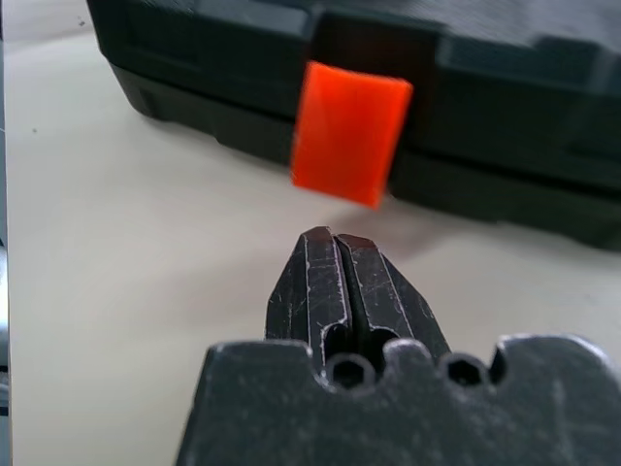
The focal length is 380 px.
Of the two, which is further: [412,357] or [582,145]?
[582,145]

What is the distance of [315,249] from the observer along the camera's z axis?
0.078 metres

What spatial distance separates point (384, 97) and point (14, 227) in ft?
0.430

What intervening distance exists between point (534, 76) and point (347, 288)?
0.079 metres

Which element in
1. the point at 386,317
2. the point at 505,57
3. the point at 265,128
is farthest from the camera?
the point at 265,128

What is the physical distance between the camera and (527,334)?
4.15 inches

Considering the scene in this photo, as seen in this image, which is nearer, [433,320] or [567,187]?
[433,320]

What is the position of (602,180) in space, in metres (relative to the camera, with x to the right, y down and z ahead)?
(0.088, -0.015, 0.113)

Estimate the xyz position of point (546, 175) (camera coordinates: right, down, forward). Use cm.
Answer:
(7.5, -1.7, 11.7)

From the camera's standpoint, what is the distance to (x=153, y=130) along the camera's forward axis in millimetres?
167

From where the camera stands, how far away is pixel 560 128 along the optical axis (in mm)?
106

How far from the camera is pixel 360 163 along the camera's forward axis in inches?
4.24

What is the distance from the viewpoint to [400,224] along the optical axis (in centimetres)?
13.1

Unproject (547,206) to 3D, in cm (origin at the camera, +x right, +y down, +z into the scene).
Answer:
(8.0, -0.8, 12.5)

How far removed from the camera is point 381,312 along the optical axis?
0.064 m

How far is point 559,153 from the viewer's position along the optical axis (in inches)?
4.39

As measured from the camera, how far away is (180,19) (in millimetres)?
126

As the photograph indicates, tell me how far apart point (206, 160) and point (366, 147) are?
0.075 meters

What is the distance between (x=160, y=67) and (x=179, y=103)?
0.015 meters

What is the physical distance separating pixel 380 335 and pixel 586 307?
9.0 centimetres

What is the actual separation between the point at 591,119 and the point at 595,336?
0.060m

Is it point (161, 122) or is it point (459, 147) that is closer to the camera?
point (459, 147)

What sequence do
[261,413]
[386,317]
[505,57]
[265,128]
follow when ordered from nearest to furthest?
[261,413] → [386,317] → [505,57] → [265,128]
